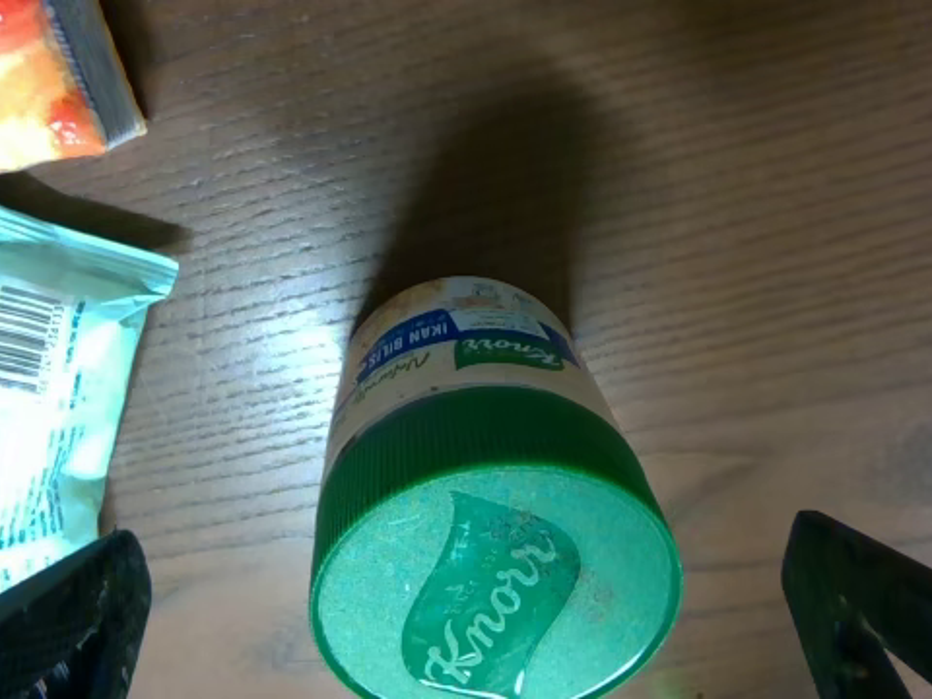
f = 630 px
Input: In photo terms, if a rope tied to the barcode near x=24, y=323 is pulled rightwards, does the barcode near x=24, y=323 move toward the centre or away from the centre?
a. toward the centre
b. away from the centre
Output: a. toward the centre
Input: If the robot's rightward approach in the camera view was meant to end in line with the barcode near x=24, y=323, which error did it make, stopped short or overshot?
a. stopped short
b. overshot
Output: b. overshot
